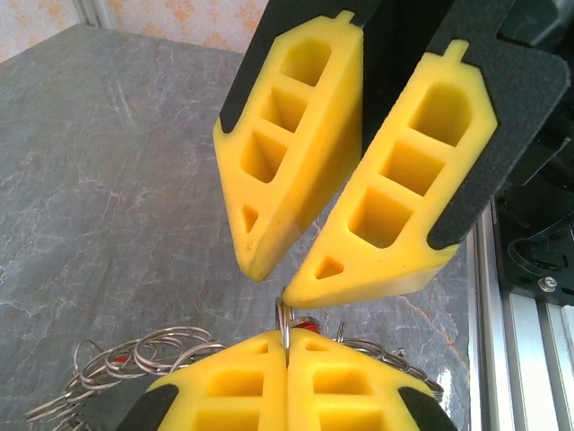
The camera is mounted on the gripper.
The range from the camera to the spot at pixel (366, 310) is 29 centimeters.
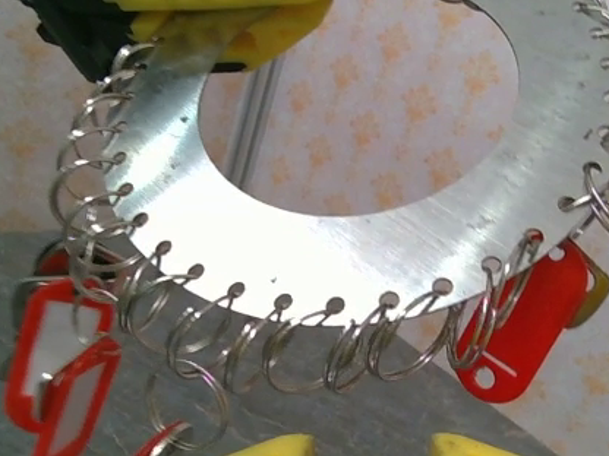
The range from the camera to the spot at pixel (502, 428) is 61 centimeters.
